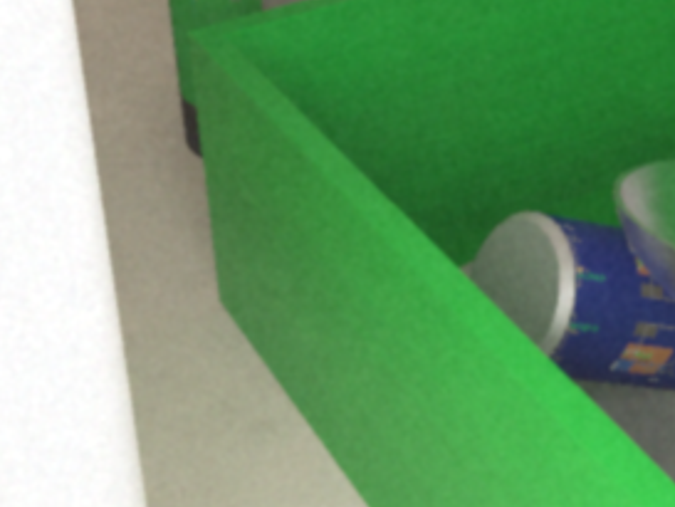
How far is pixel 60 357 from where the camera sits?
342 mm

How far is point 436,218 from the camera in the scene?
2.741 ft

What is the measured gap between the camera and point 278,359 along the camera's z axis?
73.8cm

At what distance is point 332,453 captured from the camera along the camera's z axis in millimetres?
700

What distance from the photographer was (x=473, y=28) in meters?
0.78

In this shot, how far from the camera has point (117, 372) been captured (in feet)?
1.20

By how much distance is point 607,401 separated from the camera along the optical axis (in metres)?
0.72

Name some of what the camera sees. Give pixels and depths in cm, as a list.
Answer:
- can (597, 305): 64.1 cm

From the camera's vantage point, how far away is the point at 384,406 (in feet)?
2.01
